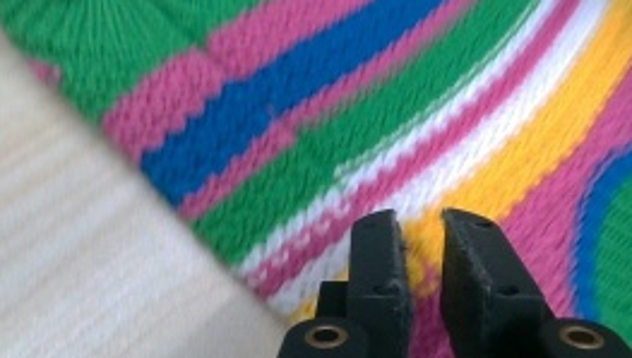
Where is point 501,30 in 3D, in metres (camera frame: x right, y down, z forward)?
(0.054, -0.044, 0.151)

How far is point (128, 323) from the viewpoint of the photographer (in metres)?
0.115

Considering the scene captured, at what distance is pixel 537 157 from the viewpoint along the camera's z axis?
0.134 meters

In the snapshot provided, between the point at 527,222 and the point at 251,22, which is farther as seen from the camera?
the point at 251,22

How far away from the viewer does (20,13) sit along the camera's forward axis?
146mm

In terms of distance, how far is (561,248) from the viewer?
0.123 metres

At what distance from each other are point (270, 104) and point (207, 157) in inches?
0.82

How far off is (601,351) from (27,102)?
0.449 ft

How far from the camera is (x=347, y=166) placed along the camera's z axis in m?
0.130

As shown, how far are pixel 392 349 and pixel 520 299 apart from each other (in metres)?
0.019

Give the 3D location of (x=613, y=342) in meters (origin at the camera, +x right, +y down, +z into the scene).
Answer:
(0.039, 0.021, 0.063)

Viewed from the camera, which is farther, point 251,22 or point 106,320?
point 251,22

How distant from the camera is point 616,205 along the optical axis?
12.9 centimetres

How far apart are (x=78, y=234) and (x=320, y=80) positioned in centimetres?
6.9

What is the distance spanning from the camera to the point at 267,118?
5.31 inches

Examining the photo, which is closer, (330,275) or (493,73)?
(330,275)

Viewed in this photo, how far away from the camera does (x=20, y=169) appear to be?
13.0 cm

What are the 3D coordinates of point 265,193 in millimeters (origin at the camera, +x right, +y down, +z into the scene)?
(-12, 4, 127)

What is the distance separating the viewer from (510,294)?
0.070 metres

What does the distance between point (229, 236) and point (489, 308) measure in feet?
0.229

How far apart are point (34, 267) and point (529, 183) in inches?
4.66
